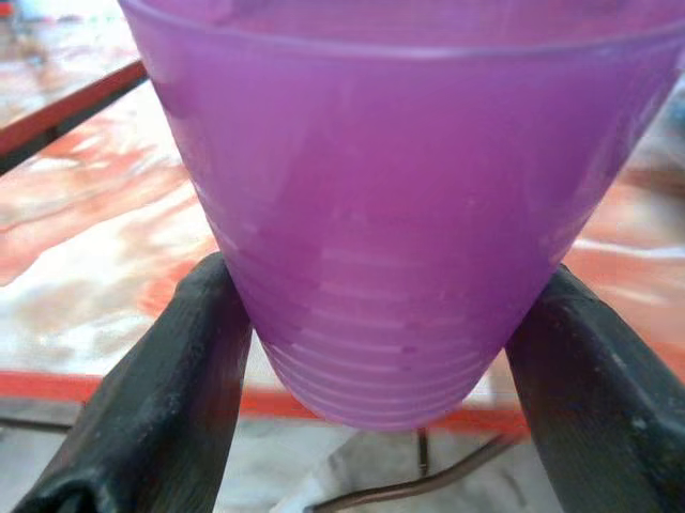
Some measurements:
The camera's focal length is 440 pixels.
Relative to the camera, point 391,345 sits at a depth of 0.067 meters.
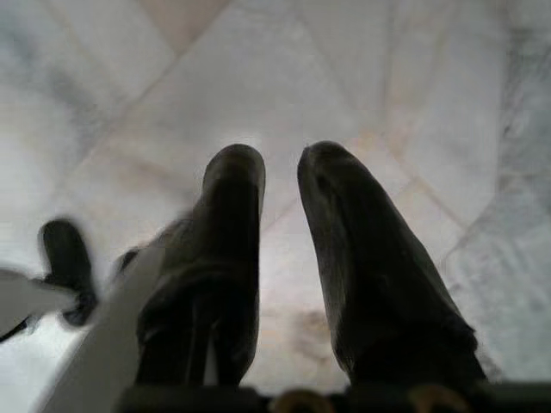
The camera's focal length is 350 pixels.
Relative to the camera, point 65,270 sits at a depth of 0.570 meters.
